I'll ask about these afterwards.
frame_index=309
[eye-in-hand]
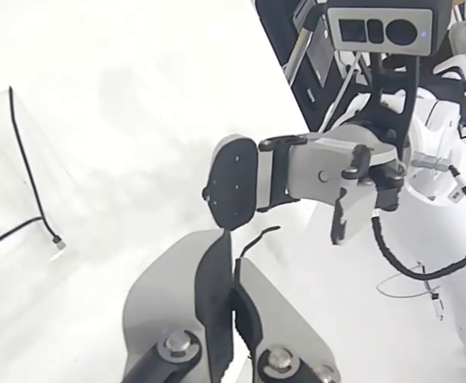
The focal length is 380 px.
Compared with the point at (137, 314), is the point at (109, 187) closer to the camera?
No
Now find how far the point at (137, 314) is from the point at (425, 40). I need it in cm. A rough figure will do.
22 cm
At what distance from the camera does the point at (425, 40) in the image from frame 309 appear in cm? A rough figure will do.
22 cm
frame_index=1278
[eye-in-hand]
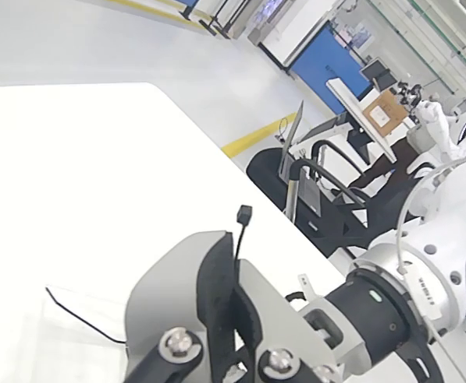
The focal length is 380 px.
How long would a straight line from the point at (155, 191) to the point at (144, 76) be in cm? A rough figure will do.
220 cm
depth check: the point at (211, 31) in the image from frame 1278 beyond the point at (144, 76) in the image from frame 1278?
Yes
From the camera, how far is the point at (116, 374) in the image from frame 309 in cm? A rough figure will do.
25 cm
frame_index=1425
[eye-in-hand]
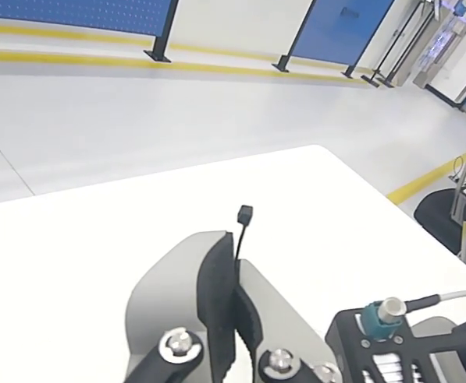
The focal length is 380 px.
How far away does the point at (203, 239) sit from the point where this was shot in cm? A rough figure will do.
12 cm
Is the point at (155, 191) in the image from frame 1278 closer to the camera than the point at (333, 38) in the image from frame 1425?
Yes
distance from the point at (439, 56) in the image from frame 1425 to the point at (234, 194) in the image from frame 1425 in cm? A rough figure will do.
554 cm
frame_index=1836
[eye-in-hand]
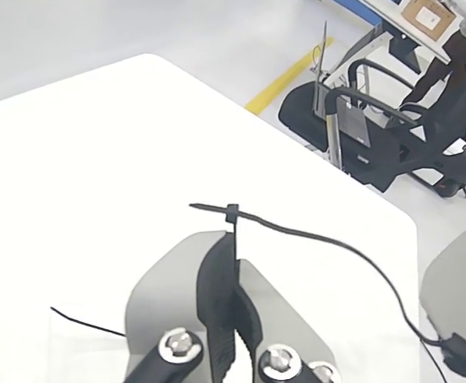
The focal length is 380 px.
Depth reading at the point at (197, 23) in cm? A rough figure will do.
305 cm
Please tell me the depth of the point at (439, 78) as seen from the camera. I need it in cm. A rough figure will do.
267 cm
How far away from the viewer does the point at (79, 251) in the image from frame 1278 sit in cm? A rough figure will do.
35 cm
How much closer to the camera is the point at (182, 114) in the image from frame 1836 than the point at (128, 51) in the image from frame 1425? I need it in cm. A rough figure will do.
183 cm
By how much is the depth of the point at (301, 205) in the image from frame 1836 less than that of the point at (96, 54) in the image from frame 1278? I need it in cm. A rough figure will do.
172 cm
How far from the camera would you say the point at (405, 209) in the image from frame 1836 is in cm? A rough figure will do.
228 cm
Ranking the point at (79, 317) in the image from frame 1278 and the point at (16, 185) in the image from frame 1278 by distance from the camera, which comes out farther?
The point at (16, 185) in the image from frame 1278
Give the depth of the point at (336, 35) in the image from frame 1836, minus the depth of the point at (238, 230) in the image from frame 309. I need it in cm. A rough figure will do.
411 cm
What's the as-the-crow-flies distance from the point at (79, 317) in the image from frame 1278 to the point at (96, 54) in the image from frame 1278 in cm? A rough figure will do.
227 cm
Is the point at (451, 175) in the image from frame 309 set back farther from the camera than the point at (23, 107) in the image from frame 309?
Yes
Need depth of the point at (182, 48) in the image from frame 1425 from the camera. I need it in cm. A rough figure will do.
268 cm
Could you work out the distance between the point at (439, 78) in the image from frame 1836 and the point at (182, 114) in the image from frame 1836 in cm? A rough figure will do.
261 cm
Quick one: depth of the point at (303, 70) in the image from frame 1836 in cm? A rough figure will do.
329 cm
